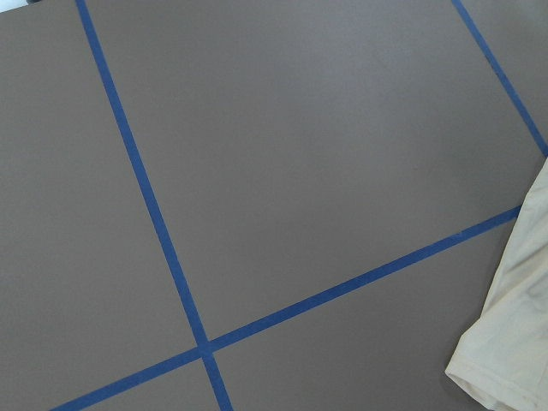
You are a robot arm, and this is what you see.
- the spot at (x=280, y=333) camera range: 35.6 cm
- nearest to cam (the spot at (x=219, y=311)|the spot at (x=446, y=71)): the spot at (x=219, y=311)
- depth of the spot at (x=263, y=359): 35.0 cm
